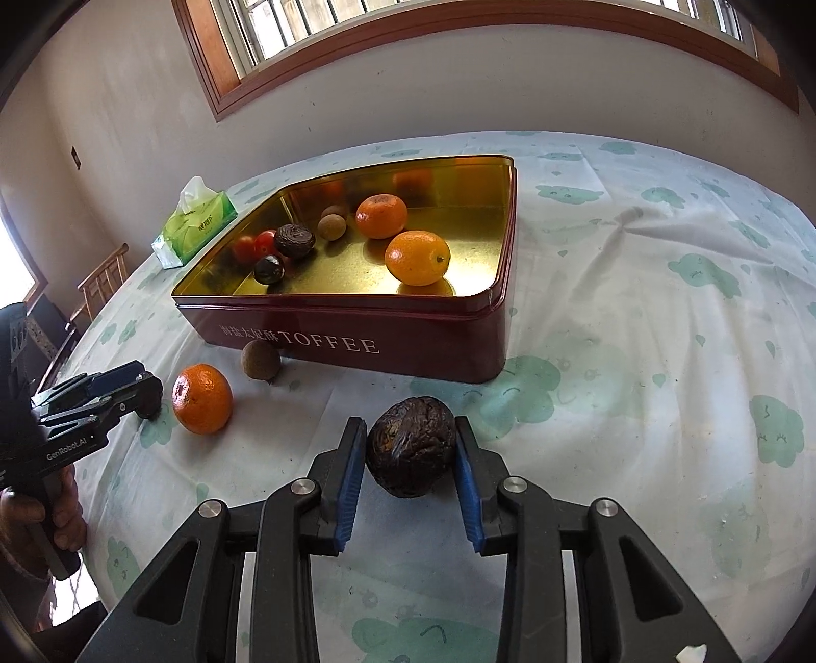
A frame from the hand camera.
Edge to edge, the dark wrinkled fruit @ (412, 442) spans 4 centimeters.
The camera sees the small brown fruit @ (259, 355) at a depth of 16 centimeters.
